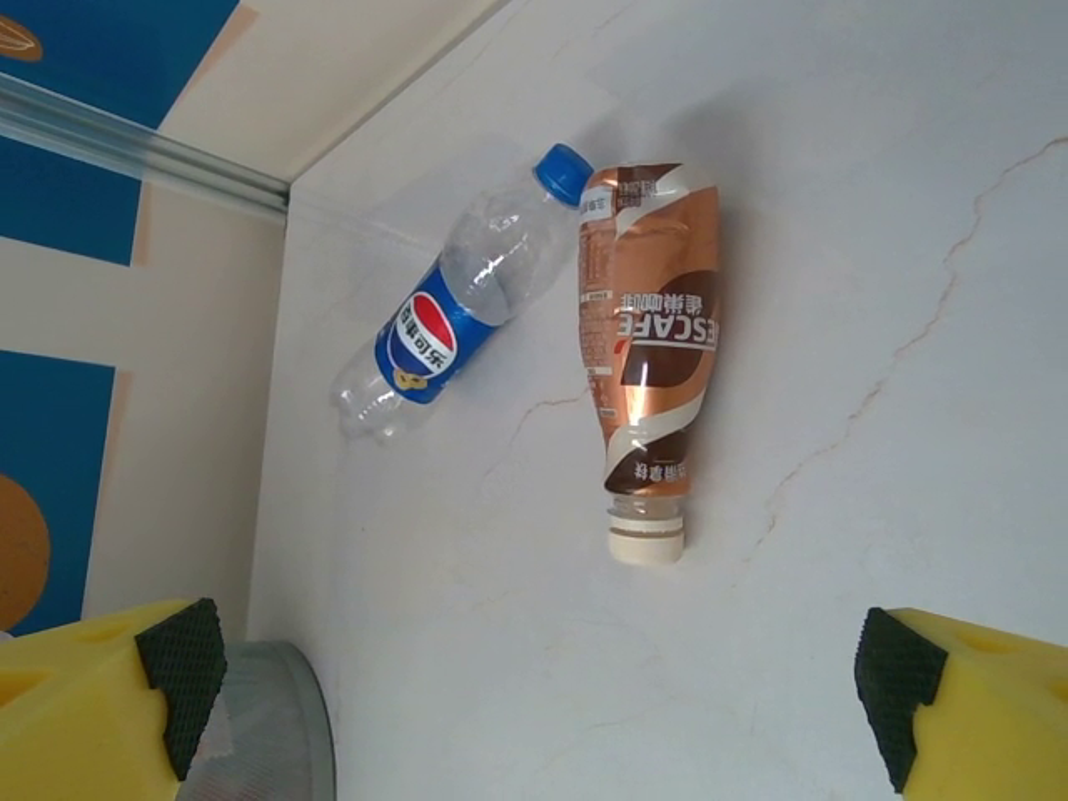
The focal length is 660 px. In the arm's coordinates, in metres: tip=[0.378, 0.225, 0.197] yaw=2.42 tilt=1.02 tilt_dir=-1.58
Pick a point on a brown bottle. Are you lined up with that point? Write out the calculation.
Brown bottle: at (651, 221)
Where the gripper would land if lowered vertically: (942, 593)
Error right in the image ~ -0.070 m
Error up in the image ~ 0.141 m
Image right, in the arm's axes = (cos(yaw), sin(yaw)) = (cos(2.42), sin(2.42)) = (-0.751, 0.661)
Image up, in the arm's axes = (-sin(yaw), cos(yaw)) = (-0.661, -0.751)
Move = error right * image right + error up * image up = -0.070 * (-0.751, 0.661) + 0.141 * (-0.661, -0.751) = (-0.041, -0.152) m
New position = tip + move = (0.378, 0.225) + (-0.041, -0.152) = (0.337, 0.073) m
Distance to move = sqrt((-0.041)**2 + (-0.152)**2) = 0.157 m
Lined up (within 0.02 m)? 0.157 >= 0.02, so no
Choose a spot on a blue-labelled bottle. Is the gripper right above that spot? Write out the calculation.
Blue-labelled bottle: at (509, 246)
Where the gripper would land if lowered vertically: (942, 593)
Error right in the image ~ -0.176 m
Error up in the image ~ 0.176 m
Image right, in the arm's axes = (cos(yaw), sin(yaw)) = (cos(2.42), sin(2.42)) = (-0.751, 0.661)
Image up, in the arm's axes = (-sin(yaw), cos(yaw)) = (-0.661, -0.751)
Move = error right * image right + error up * image up = -0.176 * (-0.751, 0.661) + 0.176 * (-0.661, -0.751) = (0.016, -0.249) m
New position = tip + move = (0.378, 0.225) + (0.016, -0.249) = (0.394, -0.024) m
Distance to move = sqrt(0.016**2 + (-0.249)**2) = 0.250 m
Lined up (within 0.02 m)? 0.250 >= 0.02, so no
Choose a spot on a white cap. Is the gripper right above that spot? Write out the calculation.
White cap: at (636, 541)
Where the gripper would land if lowered vertically: (942, 593)
Error right in the image ~ -0.102 m
Error up in the image ~ 0.018 m
Image right, in the arm's axes = (cos(yaw), sin(yaw)) = (cos(2.42), sin(2.42)) = (-0.751, 0.661)
Image up, in the arm's axes = (-sin(yaw), cos(yaw)) = (-0.661, -0.751)
Move = error right * image right + error up * image up = -0.102 * (-0.751, 0.661) + 0.018 * (-0.661, -0.751) = (0.065, -0.081) m
New position = tip + move = (0.378, 0.225) + (0.065, -0.081) = (0.443, 0.144) m
Distance to move = sqrt(0.065**2 + (-0.081)**2) = 0.104 m
Lined up (within 0.02 m)? 0.104 >= 0.02, so no
